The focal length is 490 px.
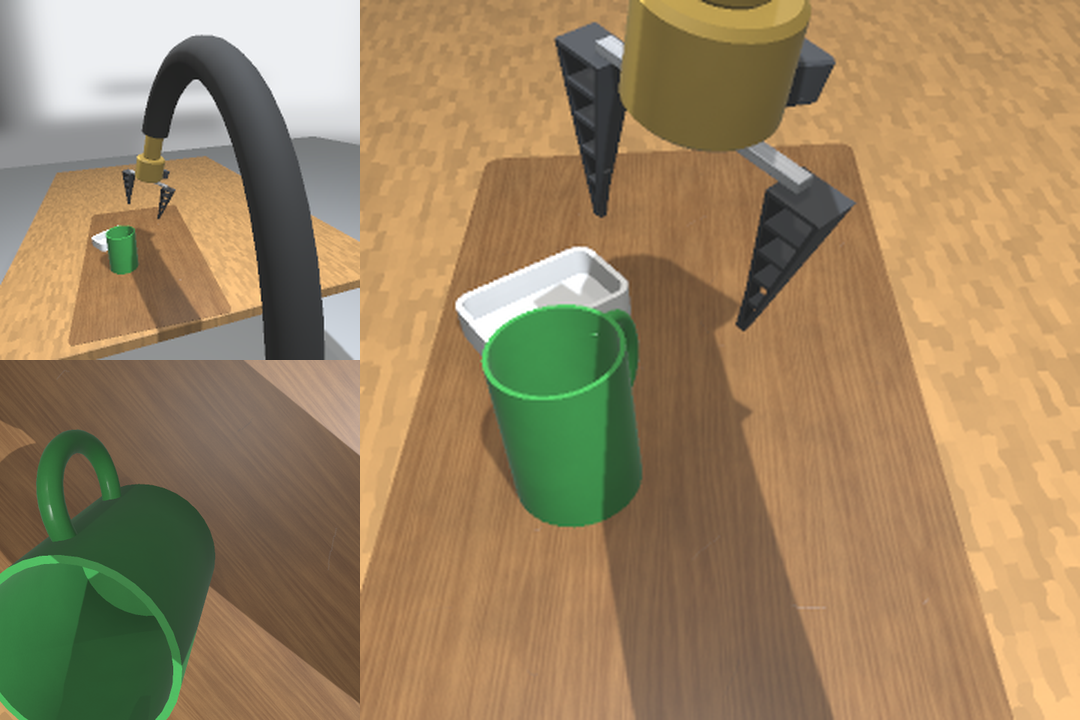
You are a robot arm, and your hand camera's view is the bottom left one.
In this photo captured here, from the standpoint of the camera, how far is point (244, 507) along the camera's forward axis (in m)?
0.255

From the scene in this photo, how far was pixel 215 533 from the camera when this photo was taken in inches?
10.31

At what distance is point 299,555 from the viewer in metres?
0.258

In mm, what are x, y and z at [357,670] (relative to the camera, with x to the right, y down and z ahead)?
(96, 70, 274)

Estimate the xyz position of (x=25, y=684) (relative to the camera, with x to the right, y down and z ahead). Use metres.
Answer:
(-0.064, 0.060, 0.196)

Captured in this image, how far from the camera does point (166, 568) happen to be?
0.183 meters

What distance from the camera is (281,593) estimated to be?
26.6 cm

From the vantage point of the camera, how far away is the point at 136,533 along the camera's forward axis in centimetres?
19.2

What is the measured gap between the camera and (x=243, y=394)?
237mm

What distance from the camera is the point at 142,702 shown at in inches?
7.77

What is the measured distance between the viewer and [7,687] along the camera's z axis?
0.187 metres

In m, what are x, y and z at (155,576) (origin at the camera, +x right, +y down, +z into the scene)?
(-0.009, 0.013, 0.172)
